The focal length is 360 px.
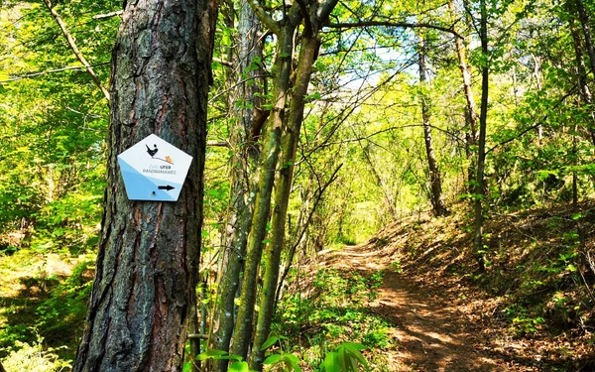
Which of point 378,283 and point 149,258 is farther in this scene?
point 378,283

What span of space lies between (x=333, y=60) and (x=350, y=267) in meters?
6.89

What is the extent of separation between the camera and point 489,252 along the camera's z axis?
7.48 m

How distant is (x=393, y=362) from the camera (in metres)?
4.93

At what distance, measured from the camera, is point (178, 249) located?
1.12 meters

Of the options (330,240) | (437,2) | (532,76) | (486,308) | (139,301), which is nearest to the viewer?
(139,301)

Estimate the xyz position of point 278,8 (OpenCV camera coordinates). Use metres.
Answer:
(-0.14, -1.31, 2.62)

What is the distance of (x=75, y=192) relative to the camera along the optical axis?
24.7ft

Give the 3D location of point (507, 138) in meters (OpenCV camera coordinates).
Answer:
(4.02, -0.91, 6.82)

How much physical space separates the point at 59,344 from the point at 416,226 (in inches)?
431

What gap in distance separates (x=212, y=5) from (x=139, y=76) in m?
0.41

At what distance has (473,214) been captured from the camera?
9.58 metres

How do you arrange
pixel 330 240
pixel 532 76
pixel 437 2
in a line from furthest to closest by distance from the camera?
1. pixel 330 240
2. pixel 532 76
3. pixel 437 2

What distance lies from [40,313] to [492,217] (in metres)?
11.7

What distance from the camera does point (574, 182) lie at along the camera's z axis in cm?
584

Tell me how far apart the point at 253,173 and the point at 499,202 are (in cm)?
799

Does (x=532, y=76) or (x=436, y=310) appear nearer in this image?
(x=436, y=310)

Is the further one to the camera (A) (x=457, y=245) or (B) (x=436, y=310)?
(A) (x=457, y=245)

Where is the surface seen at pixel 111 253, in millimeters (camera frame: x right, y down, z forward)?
(-571, 207, 1093)

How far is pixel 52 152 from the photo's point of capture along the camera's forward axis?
880 cm

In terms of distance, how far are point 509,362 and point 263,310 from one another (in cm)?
425

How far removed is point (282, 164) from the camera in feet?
7.23

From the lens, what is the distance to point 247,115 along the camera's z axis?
3.39 meters
